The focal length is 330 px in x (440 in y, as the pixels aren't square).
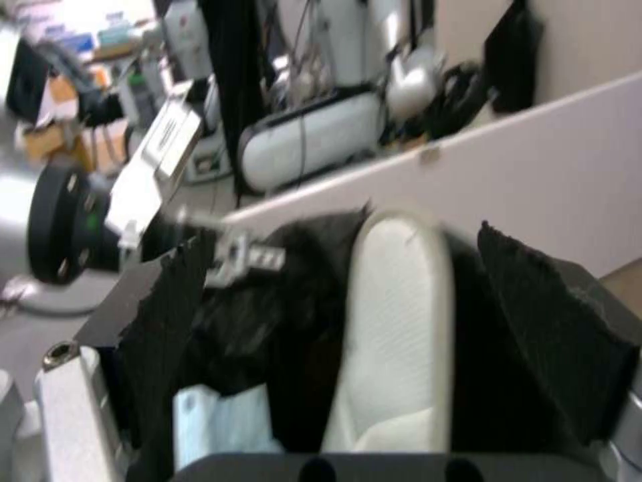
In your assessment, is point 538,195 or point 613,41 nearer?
point 538,195

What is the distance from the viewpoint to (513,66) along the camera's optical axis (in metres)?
1.296

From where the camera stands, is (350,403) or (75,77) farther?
(75,77)

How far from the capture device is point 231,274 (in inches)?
10.56

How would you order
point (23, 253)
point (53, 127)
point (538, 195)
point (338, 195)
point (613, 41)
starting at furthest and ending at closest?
point (53, 127) > point (613, 41) > point (538, 195) > point (338, 195) > point (23, 253)

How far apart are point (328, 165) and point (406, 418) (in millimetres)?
954

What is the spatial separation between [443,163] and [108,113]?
109.01 inches

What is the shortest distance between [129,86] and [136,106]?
0.345ft

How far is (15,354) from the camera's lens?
477 mm

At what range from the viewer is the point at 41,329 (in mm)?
484

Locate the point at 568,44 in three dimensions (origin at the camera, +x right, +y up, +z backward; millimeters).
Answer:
(867, 522, -1143)

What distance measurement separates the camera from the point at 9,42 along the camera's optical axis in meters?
0.234

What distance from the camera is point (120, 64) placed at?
2.204 metres

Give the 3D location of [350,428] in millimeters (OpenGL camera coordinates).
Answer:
(22, -112, -261)

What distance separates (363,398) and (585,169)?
78.0 cm

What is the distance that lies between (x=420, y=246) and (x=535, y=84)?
1318mm

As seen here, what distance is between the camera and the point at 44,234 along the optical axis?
21.7 centimetres

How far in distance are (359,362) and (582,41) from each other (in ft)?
4.324

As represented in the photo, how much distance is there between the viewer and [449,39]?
1.722 metres

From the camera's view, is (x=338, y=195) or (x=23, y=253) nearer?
(x=23, y=253)

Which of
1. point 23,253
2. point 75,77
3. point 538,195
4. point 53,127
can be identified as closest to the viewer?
point 23,253

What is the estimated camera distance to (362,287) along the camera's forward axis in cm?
28.0

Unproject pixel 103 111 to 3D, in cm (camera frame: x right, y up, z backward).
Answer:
(-170.2, 76.0, -250.9)
